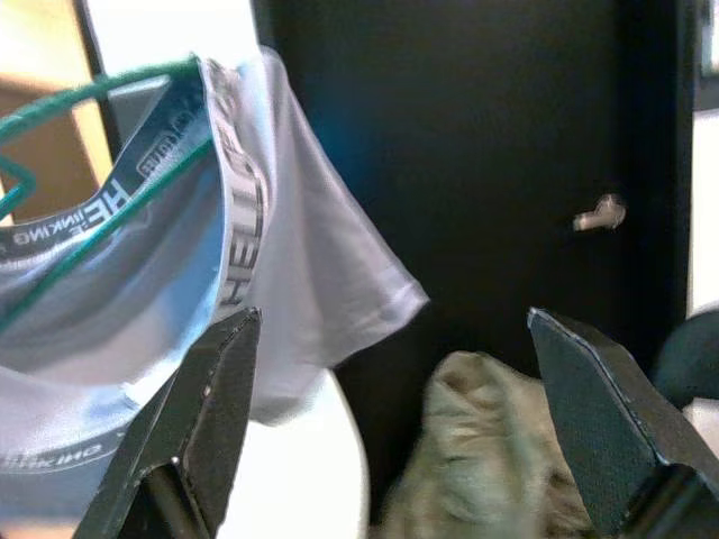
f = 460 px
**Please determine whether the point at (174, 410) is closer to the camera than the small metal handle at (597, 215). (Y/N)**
Y.

